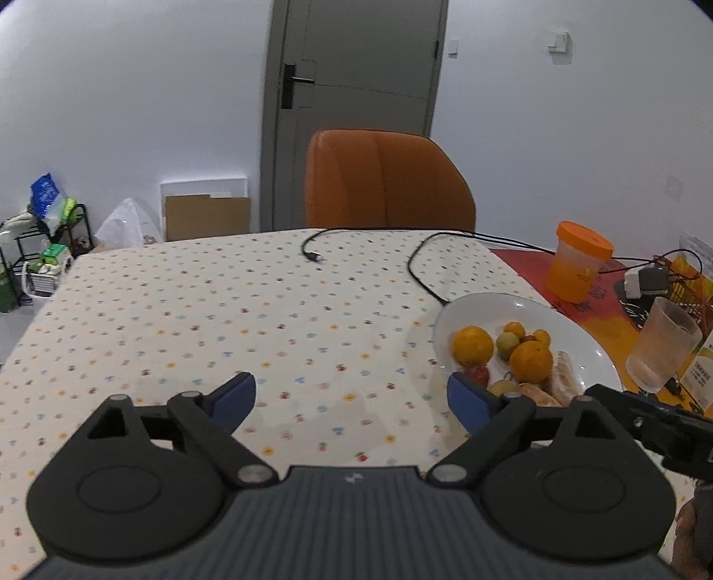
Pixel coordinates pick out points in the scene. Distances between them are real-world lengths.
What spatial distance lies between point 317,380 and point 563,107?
1129mm

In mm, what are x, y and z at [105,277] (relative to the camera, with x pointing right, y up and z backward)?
(-341, 29, -362)

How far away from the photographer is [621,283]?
55.0 centimetres

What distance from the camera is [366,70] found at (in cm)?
137.2

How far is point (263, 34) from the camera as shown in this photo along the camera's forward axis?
1.15 m

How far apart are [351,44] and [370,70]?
6.59 inches

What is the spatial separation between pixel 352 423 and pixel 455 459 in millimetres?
189

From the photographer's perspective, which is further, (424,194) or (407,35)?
(407,35)

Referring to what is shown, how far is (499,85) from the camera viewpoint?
1061 millimetres

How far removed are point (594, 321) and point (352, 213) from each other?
48.4cm

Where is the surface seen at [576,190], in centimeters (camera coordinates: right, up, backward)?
(70.1, 34.0, -83.4)

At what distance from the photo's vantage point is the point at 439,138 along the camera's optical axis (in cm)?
156.9

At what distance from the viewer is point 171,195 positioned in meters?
1.41

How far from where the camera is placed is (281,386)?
10.49 inches

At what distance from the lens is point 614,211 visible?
27.60 inches

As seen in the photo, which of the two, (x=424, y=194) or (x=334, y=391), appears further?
(x=424, y=194)

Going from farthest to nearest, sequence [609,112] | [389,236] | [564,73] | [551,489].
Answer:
1. [564,73]
2. [609,112]
3. [389,236]
4. [551,489]

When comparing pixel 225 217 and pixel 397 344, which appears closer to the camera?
pixel 397 344

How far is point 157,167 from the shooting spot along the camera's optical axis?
1.35m

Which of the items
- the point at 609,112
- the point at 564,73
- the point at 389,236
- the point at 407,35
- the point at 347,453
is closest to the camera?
the point at 347,453

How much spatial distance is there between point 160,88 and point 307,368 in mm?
1623

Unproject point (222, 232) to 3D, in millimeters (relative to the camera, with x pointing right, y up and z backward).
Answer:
(-668, 335, -1578)

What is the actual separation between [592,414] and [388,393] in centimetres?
20.3
